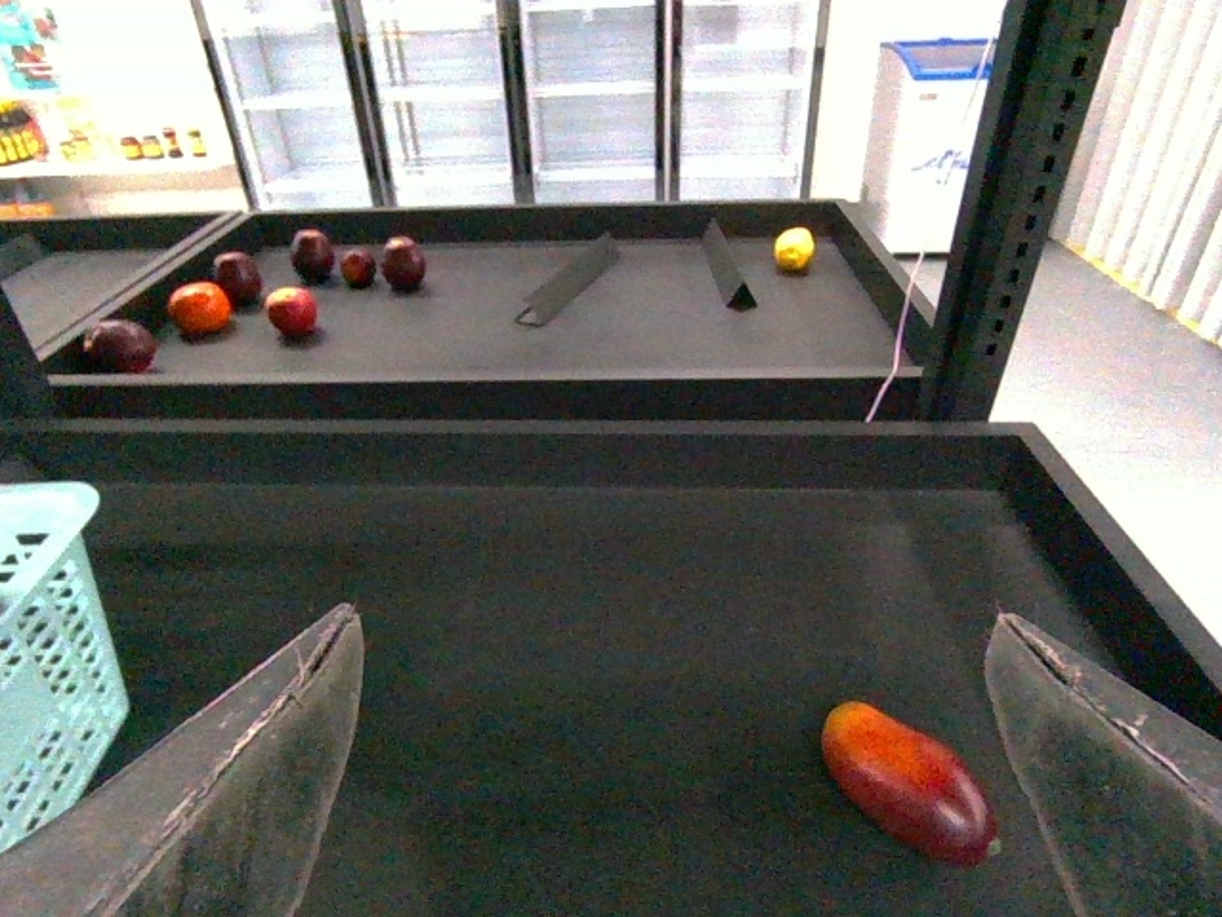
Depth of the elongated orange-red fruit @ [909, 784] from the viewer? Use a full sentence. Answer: The elongated orange-red fruit @ [909, 784] lies at roughly 468 mm from the camera.
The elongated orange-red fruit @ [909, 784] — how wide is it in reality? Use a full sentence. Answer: The width across the elongated orange-red fruit @ [909, 784] works out to 68 mm.
